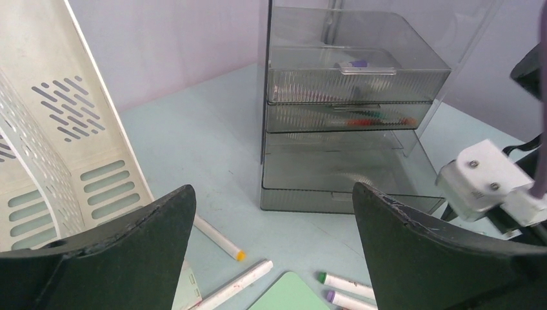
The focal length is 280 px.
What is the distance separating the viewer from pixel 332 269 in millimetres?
325

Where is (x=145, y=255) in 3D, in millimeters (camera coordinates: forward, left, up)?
(94, 44, -34)

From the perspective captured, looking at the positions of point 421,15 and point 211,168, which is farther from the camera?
point 421,15

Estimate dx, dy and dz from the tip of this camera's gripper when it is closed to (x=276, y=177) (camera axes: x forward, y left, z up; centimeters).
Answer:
(26.4, -0.4, -1.4)

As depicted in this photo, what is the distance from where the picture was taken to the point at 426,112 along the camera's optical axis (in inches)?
15.37

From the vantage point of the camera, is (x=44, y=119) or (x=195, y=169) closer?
(x=44, y=119)

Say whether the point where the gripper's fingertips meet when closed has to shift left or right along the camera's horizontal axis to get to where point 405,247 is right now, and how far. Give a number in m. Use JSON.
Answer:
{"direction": "right", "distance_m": 0.044}

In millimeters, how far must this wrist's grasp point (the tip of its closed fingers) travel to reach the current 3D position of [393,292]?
74

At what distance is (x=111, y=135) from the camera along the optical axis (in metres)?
0.384

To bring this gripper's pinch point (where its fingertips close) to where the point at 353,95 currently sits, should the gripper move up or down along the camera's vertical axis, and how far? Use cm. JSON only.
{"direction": "up", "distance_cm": 9.5}

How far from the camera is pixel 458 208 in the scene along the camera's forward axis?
0.205 m

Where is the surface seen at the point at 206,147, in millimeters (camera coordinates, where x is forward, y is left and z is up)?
(444, 109, 14)

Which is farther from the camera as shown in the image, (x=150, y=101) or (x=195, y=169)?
(x=150, y=101)

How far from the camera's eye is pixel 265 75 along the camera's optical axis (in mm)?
324

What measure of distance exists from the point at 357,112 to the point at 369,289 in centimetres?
21.9

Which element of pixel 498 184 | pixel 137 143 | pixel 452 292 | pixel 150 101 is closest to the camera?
pixel 452 292

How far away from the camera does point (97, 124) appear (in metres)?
0.363

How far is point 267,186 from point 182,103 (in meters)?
0.244

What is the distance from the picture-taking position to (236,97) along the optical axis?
1.783ft

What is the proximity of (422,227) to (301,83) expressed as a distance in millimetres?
272

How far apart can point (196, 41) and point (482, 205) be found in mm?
504

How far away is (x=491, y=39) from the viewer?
1.730 ft

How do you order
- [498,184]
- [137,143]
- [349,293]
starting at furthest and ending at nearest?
1. [137,143]
2. [349,293]
3. [498,184]

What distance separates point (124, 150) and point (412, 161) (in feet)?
1.491

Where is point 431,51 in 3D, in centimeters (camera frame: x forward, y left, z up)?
(38.8, -22.0, 14.7)

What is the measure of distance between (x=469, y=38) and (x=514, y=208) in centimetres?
51.5

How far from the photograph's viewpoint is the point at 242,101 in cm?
53.6
